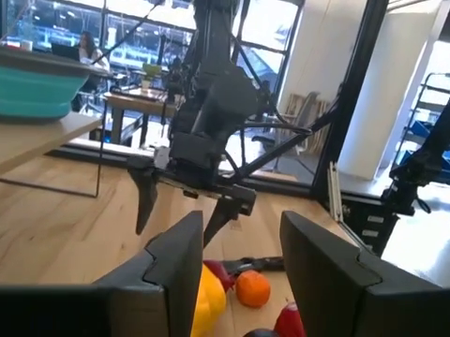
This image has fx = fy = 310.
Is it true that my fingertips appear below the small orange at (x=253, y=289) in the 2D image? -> no
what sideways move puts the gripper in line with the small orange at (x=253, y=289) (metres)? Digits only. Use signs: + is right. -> 0.03
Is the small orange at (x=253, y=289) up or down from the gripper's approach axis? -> down
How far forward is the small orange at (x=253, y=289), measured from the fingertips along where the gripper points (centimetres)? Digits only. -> 19
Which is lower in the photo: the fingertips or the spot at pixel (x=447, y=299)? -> the spot at pixel (x=447, y=299)
